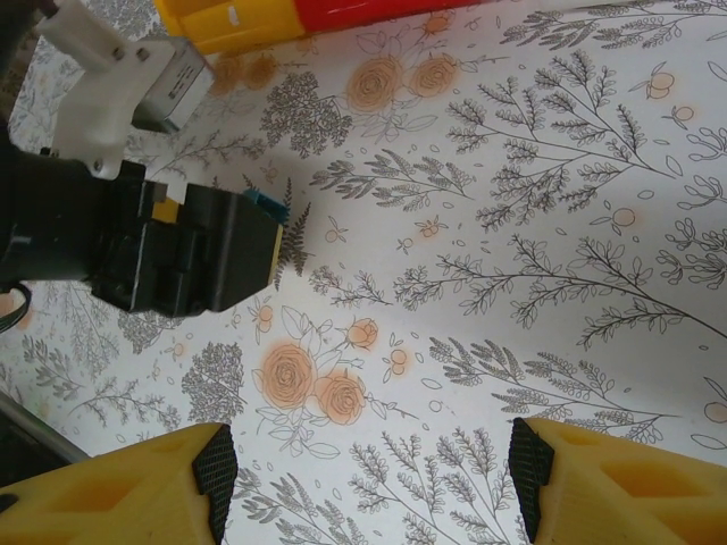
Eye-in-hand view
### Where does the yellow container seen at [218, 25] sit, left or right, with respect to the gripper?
left

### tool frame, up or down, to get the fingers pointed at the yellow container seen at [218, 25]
up

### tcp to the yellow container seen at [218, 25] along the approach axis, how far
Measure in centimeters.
about 29.3 centimeters

